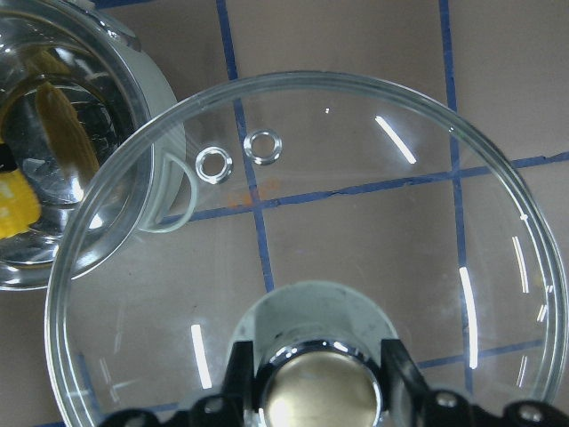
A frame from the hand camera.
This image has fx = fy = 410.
[request] what length is the lid at <342, 184>
(Unit: centimeters)
[reply] 23.2 centimetres
